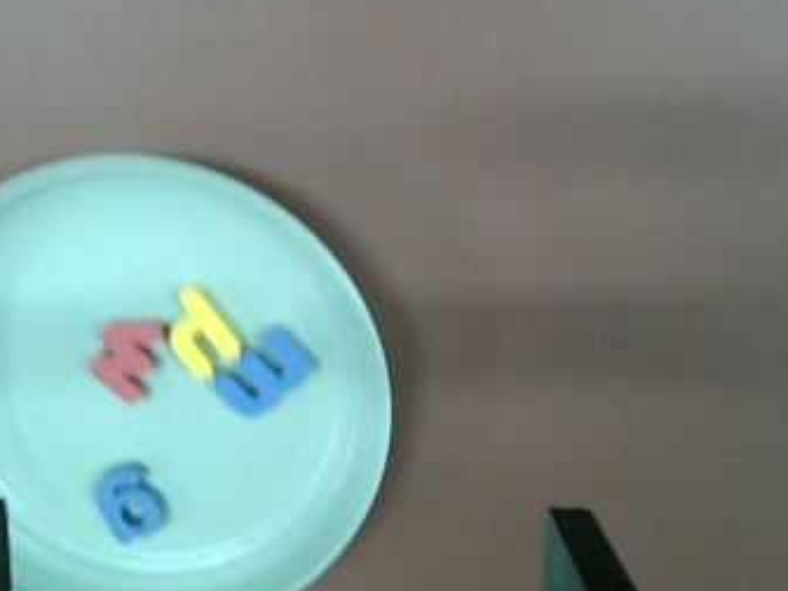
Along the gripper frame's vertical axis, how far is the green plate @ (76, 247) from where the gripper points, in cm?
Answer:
It's 2.9 centimetres up in the gripper's frame.
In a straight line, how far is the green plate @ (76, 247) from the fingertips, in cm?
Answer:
22.7 centimetres, roughly.
